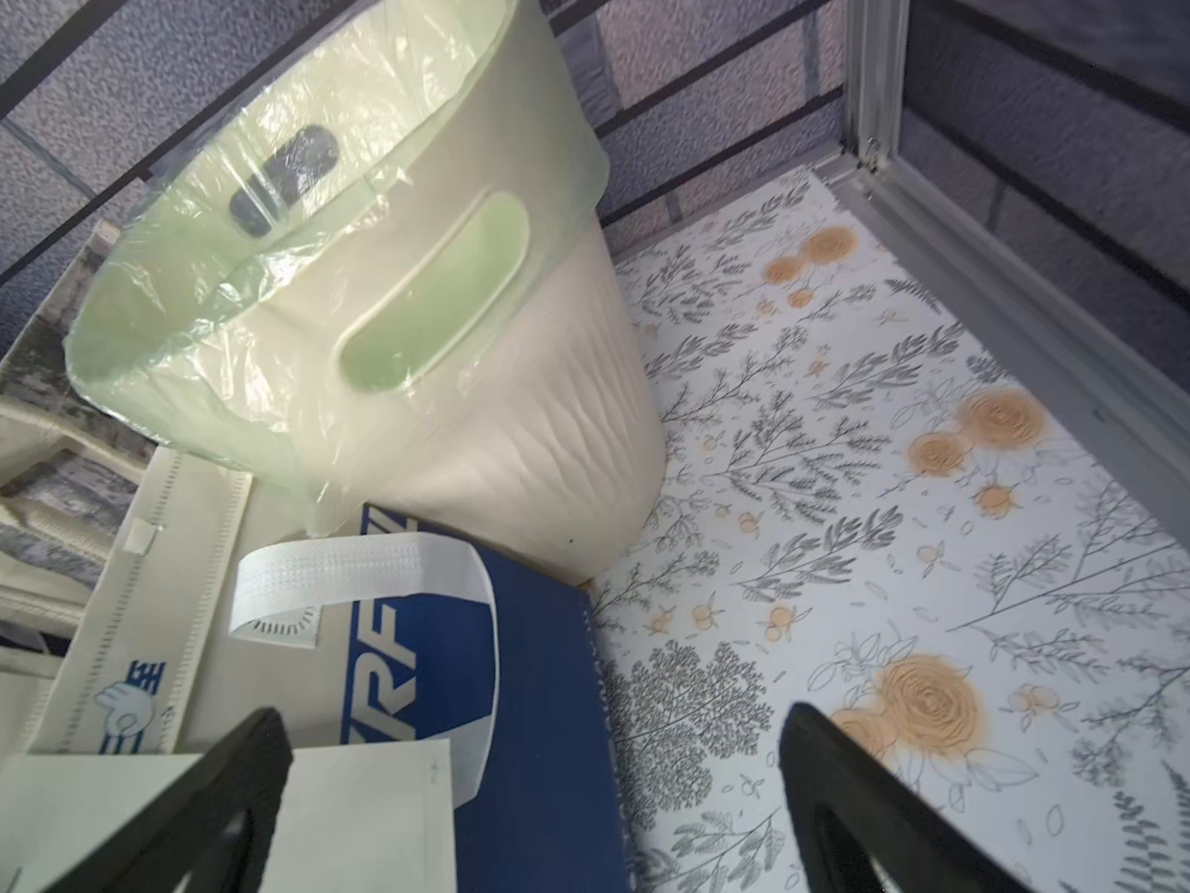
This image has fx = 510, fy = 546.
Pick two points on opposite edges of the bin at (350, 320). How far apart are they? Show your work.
Real size ~ 19.0 cm
Edge pixels: (301, 515), (566, 72)
Size in pixels = sqrt((566 - 301)**2 + (515 - 72)**2) = 516 px
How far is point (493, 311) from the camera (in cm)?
19.7
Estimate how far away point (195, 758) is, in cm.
15.7
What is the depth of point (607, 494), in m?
0.326
